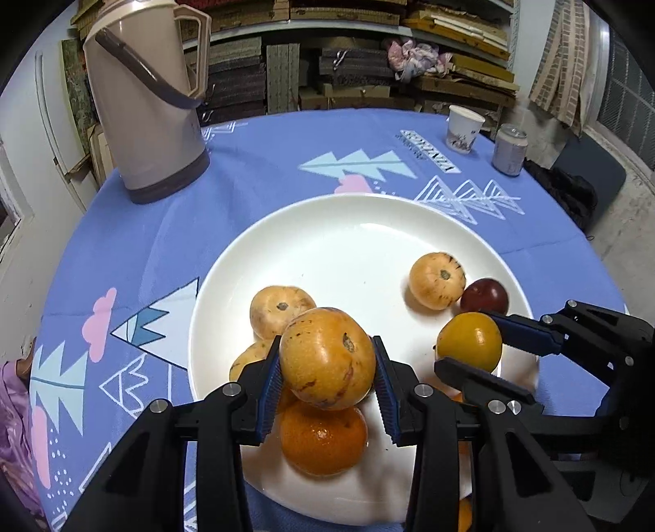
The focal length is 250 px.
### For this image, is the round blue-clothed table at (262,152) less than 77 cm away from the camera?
Yes

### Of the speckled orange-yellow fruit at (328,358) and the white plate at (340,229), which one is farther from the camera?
The white plate

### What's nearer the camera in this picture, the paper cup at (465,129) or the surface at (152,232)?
The surface at (152,232)

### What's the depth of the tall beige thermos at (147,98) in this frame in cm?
19.0 cm

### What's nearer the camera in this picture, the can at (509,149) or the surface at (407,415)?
The surface at (407,415)

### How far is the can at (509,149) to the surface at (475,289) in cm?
35.8 cm

